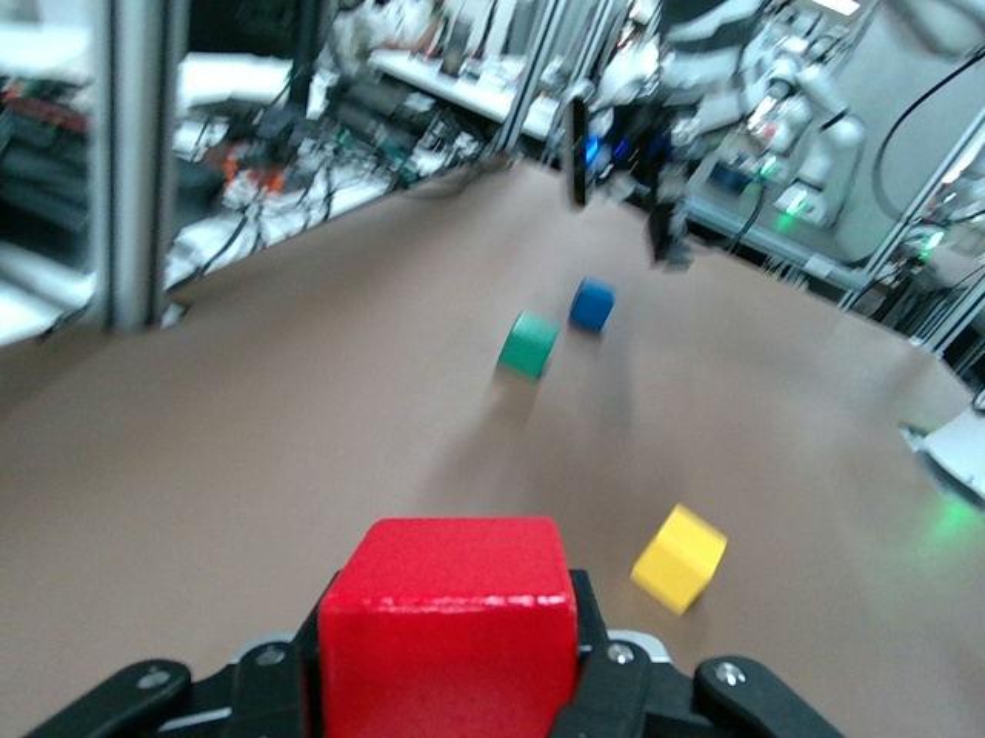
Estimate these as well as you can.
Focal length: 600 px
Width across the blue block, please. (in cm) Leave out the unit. 5.3
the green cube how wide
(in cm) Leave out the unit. 4.9
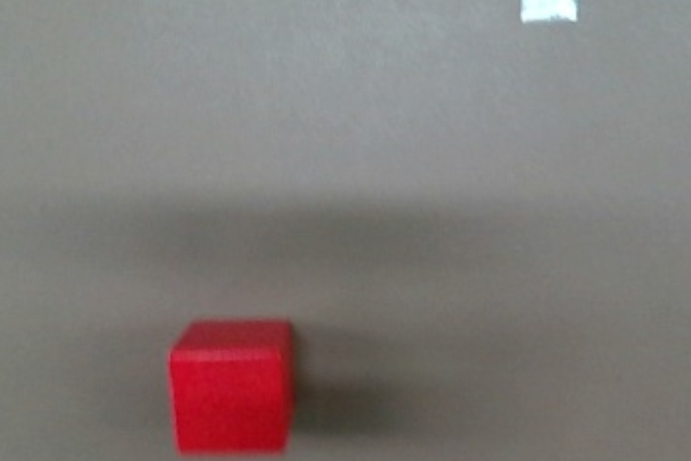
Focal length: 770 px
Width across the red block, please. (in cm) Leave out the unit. 5.1
